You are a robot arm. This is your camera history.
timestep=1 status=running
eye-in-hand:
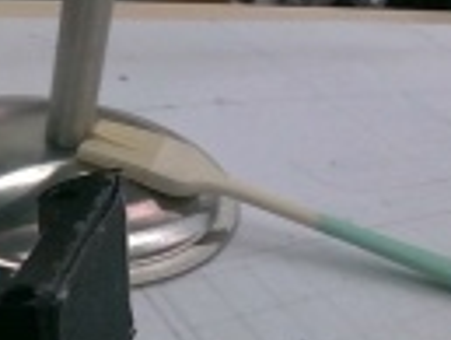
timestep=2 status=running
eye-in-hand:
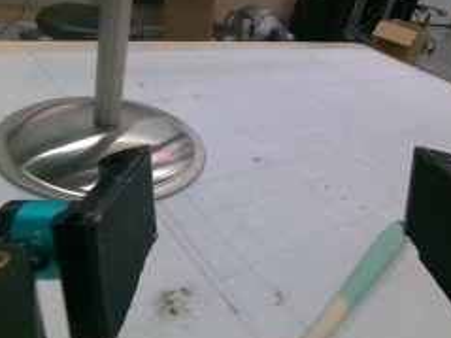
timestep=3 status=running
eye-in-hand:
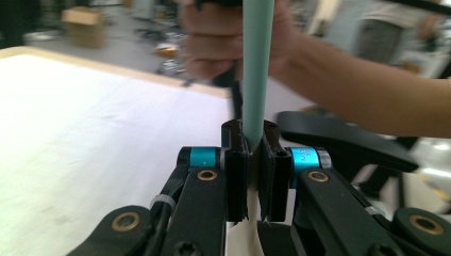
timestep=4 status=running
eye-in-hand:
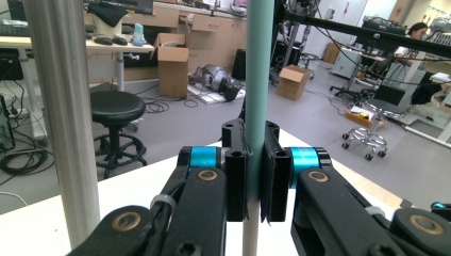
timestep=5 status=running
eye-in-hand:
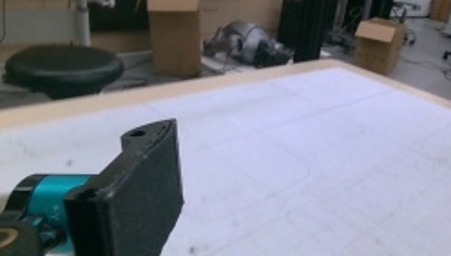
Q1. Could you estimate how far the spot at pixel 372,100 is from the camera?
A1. around 575 millimetres

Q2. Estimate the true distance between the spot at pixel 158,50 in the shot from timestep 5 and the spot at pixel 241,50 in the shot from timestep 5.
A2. around 557 millimetres

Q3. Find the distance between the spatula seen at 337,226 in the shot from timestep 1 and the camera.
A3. around 315 millimetres

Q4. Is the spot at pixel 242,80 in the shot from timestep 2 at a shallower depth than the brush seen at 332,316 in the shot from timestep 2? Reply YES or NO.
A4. NO

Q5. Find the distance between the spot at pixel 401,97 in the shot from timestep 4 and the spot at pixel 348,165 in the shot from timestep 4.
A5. around 1680 millimetres

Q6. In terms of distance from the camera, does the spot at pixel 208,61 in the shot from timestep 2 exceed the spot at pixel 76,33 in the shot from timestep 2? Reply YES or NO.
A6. NO

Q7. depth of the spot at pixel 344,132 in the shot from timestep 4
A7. around 2438 millimetres

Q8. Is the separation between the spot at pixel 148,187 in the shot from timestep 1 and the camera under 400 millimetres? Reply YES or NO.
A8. YES

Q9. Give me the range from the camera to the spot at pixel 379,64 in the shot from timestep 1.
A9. around 552 millimetres

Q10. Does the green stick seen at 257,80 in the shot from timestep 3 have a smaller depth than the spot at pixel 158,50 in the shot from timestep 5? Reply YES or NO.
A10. YES

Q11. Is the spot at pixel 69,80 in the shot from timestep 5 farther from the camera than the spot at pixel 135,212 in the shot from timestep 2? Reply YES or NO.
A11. YES

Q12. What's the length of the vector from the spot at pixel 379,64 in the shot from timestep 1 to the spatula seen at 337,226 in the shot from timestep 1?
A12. around 265 millimetres

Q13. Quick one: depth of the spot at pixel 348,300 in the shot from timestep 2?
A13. around 224 millimetres

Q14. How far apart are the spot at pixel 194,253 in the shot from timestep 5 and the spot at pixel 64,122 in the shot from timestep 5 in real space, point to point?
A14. around 237 millimetres

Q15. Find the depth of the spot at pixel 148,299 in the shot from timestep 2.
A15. around 203 millimetres

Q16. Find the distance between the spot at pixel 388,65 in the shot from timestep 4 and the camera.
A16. around 3285 millimetres

